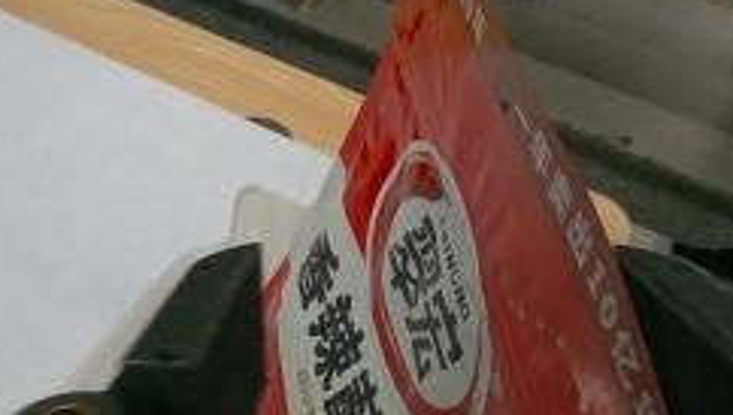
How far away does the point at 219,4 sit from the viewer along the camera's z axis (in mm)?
1593

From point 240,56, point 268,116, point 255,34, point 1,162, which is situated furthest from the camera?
point 255,34

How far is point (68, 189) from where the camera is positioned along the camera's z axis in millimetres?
372

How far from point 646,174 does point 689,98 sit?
321 mm

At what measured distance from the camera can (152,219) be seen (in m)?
0.365

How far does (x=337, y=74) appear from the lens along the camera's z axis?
4.812 ft

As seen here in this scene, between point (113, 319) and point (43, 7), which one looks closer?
point (113, 319)

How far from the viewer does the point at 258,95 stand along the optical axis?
476 mm

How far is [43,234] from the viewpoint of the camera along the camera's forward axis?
349 millimetres

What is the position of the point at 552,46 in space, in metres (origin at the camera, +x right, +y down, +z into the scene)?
(0.454, -0.388, 1.619)

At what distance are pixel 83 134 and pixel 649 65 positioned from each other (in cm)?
151.8

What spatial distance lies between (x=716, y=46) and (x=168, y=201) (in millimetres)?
1722

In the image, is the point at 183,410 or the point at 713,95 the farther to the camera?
the point at 713,95

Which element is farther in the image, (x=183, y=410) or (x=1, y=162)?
(x=1, y=162)

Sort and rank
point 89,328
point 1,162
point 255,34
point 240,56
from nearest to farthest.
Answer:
1. point 89,328
2. point 1,162
3. point 240,56
4. point 255,34

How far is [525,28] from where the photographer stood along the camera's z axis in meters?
1.659

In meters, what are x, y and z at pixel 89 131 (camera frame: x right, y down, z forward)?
(-0.167, -0.045, 0.404)

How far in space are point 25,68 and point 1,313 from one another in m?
0.192

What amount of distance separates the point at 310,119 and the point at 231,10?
3.989ft

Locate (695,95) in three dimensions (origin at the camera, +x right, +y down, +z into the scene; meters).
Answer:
(0.776, -0.263, 1.554)

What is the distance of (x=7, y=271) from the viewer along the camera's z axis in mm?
331

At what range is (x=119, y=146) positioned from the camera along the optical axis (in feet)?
1.311

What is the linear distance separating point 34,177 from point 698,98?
1540 mm
